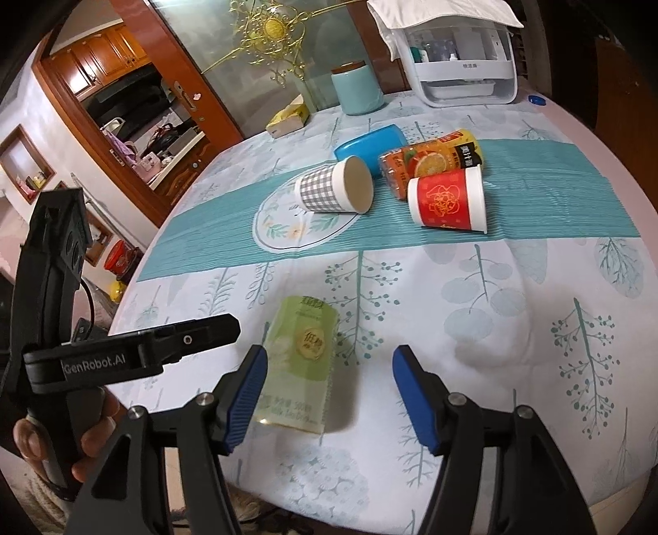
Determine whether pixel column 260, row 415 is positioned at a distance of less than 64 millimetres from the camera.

No

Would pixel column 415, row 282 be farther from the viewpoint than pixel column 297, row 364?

Yes

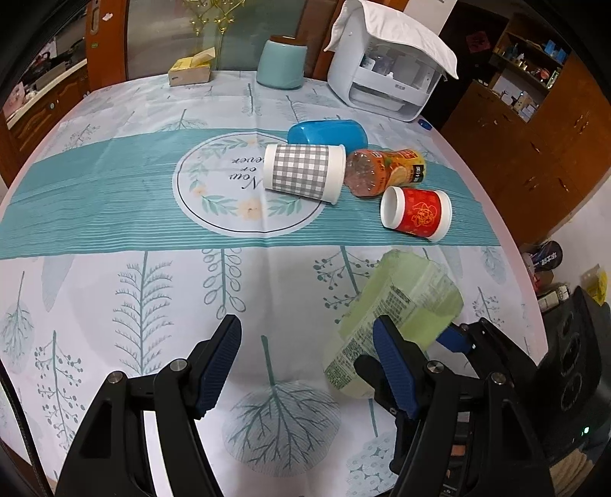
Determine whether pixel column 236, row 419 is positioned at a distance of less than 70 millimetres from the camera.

No

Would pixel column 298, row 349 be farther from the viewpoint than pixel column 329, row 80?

No

